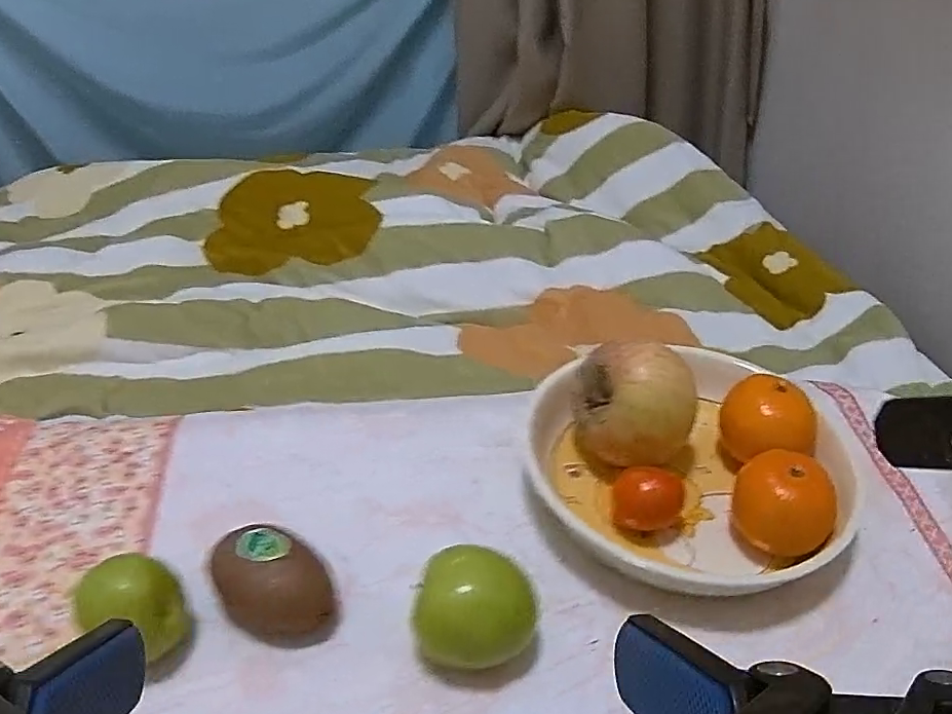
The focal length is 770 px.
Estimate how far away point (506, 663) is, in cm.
34.0
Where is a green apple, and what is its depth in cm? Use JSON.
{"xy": [473, 603], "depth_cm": 31.5}
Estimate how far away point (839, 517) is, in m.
0.360
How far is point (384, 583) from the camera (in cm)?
38.0
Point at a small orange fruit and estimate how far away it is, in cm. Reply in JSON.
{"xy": [782, 511], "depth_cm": 34.5}
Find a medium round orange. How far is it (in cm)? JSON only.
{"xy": [764, 413], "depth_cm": 39.3}
